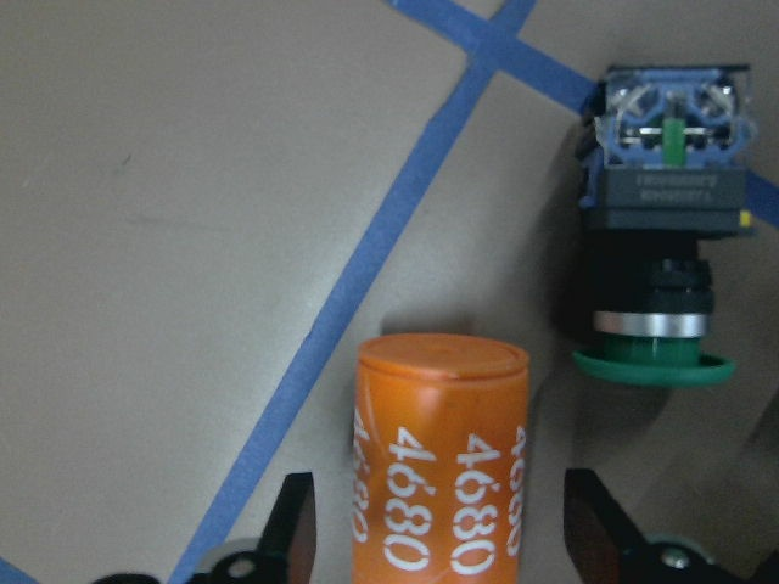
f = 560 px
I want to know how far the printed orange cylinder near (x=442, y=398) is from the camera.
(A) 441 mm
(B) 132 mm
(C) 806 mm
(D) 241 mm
(B) 132 mm
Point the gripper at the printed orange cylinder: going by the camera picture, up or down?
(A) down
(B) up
(B) up
